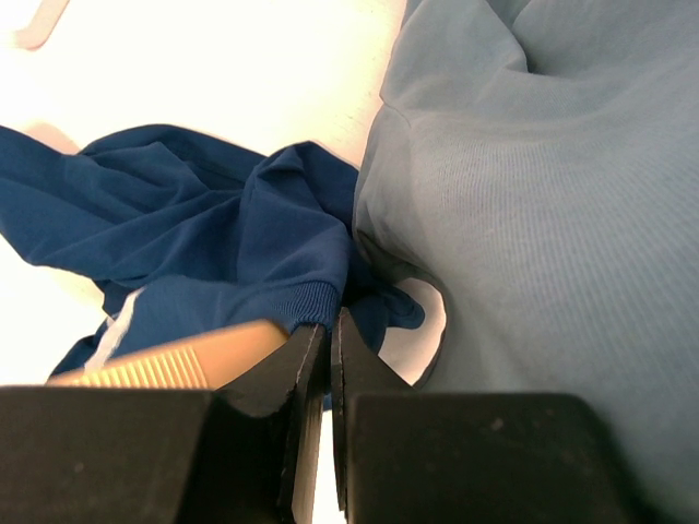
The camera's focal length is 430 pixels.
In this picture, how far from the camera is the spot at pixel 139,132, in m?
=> 0.324
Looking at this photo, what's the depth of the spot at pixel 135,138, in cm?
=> 32.3
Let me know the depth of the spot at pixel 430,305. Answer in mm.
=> 303
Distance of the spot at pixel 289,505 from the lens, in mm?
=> 64
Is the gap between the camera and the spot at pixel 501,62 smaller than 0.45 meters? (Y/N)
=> Y
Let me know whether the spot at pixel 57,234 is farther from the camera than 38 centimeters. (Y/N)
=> N
